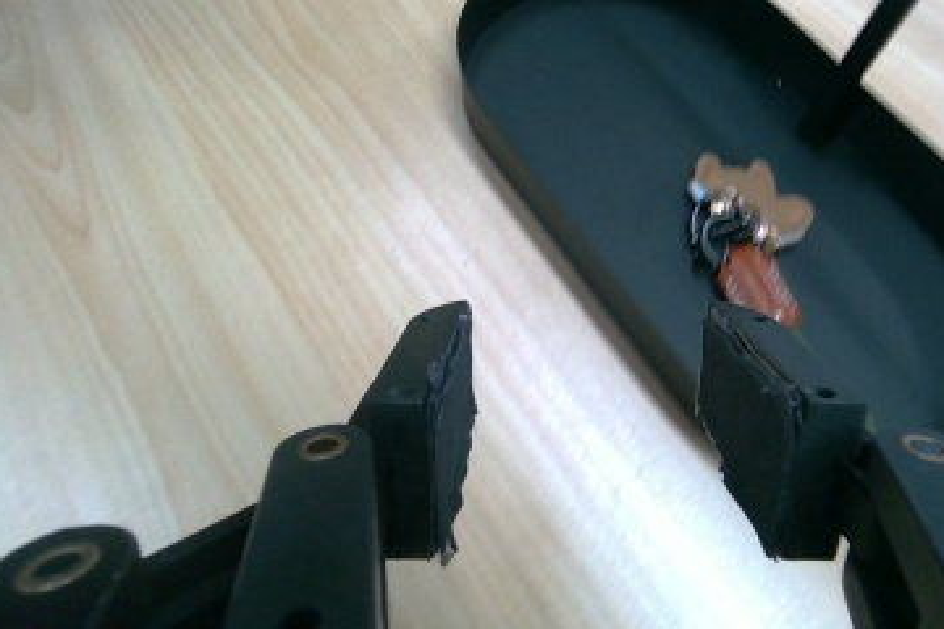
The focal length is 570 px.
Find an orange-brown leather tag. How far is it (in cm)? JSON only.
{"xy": [753, 286], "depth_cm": 23.8}
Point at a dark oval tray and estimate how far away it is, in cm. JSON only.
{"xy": [614, 85], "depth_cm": 28.6}
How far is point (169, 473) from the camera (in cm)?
20.5
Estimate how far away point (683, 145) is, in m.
0.274
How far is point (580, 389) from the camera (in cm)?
22.5
